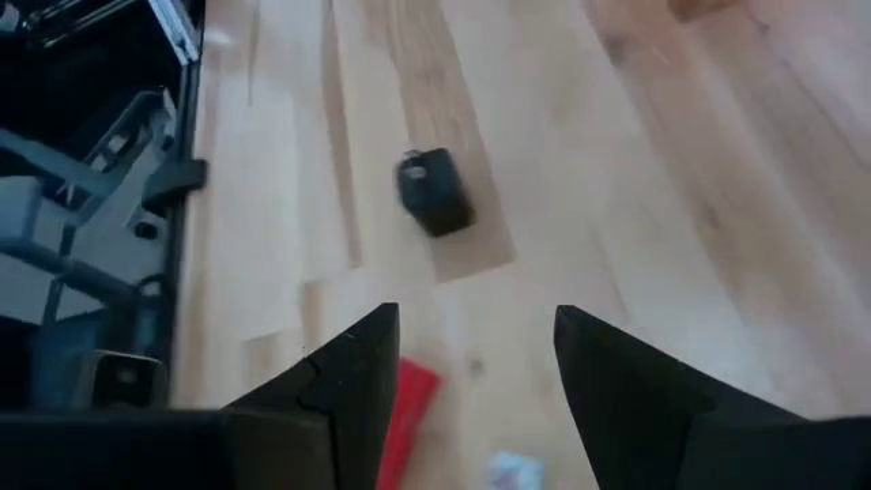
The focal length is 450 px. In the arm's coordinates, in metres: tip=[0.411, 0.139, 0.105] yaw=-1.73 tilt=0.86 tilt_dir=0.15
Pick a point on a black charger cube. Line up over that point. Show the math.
Black charger cube: at (433, 198)
Spot straight below the gripper: (543, 390)
Offset right in the image ≈ -0.041 m
Offset up in the image ≈ 0.091 m
Image right, in the arm's axes = (cos(yaw), sin(yaw)) = (cos(-1.73), sin(-1.73)) = (-0.159, -0.987)
Image up, in the arm's axes = (-sin(yaw), cos(yaw)) = (0.987, -0.159)
Move = offset right × image right + offset up × image up = -0.041 × (-0.159, -0.987) + 0.091 × (0.987, -0.159) = (0.096, 0.026) m
Target = tip + move = (0.411, 0.139) + (0.096, 0.026) = (0.507, 0.165) m
Length of the move = √(0.096² + 0.026²) = 0.099 m
Lined up to begin with (within 0.02 m)? 0.099 ≥ 0.02, so no
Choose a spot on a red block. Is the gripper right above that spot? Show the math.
Red block: at (418, 381)
Spot straight below the gripper: (543, 390)
Offset right in the image ≈ -0.058 m
Offset up in the image ≈ 0.005 m
Image right, in the arm's axes = (cos(yaw), sin(yaw)) = (cos(-1.73), sin(-1.73)) = (-0.159, -0.987)
Image up, in the arm's axes = (-sin(yaw), cos(yaw)) = (0.987, -0.159)
Move = offset right × image right + offset up × image up = -0.058 × (-0.159, -0.987) + 0.005 × (0.987, -0.159) = (0.014, 0.056) m
Target = tip + move = (0.411, 0.139) + (0.014, 0.056) = (0.425, 0.195) m
Length of the move = √(0.014² + 0.056²) = 0.058 m
Lined up (within 0.02 m)? 0.058 ≥ 0.02, so no
